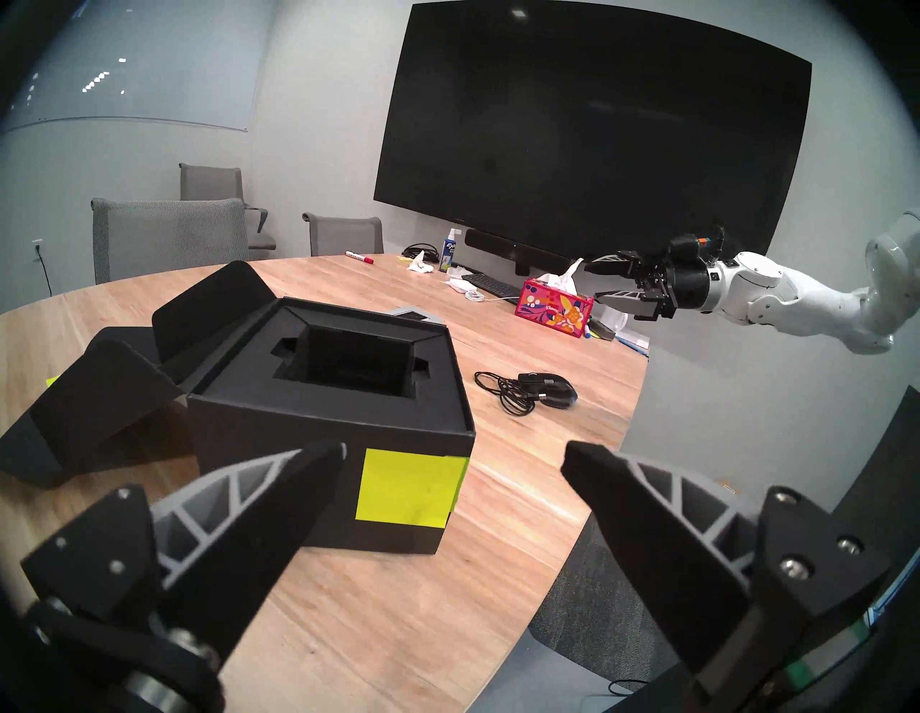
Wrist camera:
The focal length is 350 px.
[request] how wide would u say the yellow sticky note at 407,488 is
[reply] 79 mm
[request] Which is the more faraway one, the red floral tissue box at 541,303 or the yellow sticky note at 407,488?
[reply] the red floral tissue box
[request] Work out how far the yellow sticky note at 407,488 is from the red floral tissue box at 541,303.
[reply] 950 mm
